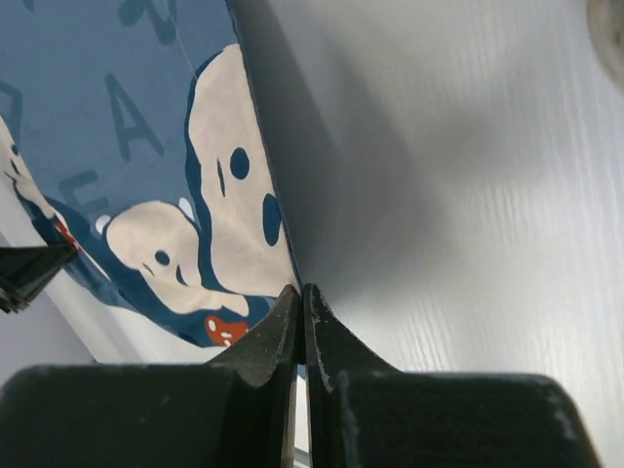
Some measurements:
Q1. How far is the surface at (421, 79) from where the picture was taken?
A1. Estimated at 15.0 centimetres.

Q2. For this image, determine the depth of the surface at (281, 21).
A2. It's roughly 16.9 centimetres from the lens.

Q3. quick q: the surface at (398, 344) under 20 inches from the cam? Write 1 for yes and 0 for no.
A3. 1

